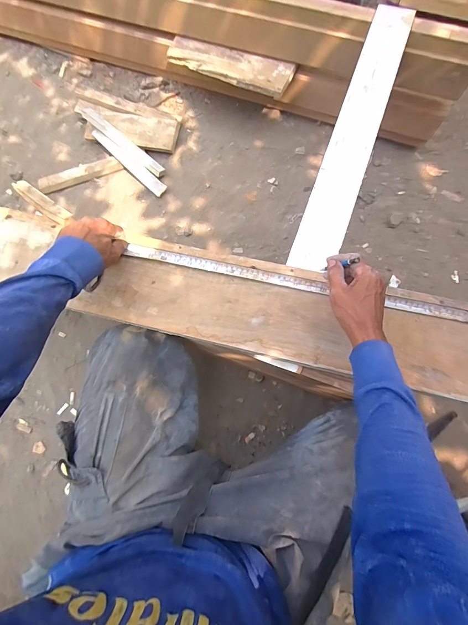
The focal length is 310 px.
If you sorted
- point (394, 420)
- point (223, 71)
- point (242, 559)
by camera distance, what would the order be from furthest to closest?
1. point (223, 71)
2. point (242, 559)
3. point (394, 420)

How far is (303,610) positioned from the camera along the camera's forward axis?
1.321ft

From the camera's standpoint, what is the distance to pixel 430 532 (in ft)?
0.94

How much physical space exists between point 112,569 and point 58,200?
96.1 centimetres

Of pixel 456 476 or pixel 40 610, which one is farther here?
pixel 456 476

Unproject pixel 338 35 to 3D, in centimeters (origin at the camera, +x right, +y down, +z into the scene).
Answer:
(25.7, -67.8, 75.7)

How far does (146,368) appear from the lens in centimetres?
57.2

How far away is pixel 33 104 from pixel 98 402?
1068 millimetres

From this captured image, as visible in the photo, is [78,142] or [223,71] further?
[78,142]

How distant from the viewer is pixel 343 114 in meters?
0.65

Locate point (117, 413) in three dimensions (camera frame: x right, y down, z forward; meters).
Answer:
(-0.196, 0.169, 0.520)

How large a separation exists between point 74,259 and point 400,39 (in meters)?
0.82

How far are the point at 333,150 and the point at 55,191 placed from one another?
0.81m

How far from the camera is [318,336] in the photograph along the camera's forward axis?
1.791ft

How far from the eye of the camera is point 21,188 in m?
0.63

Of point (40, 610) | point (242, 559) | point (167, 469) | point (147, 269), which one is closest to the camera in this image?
point (40, 610)

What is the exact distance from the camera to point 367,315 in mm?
426

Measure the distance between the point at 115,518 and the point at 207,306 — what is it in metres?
0.36

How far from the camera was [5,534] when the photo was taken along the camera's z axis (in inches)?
28.33

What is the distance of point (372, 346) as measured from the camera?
405 millimetres

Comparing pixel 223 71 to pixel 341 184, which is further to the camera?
pixel 223 71

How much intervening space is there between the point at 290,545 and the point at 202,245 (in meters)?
0.73

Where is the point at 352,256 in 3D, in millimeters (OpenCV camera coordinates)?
(179, -84, 466)
